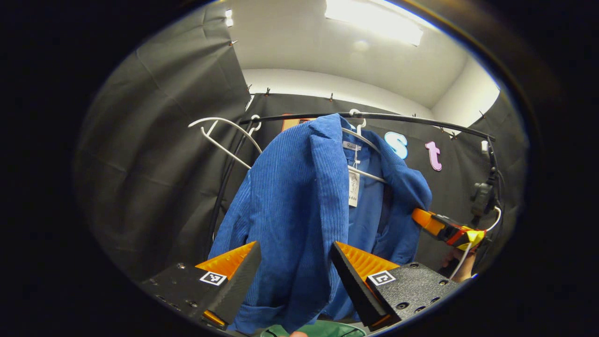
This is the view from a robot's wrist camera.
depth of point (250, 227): 17.7 centimetres
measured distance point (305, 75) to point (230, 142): 158.3 centimetres
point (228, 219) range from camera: 17.4 centimetres
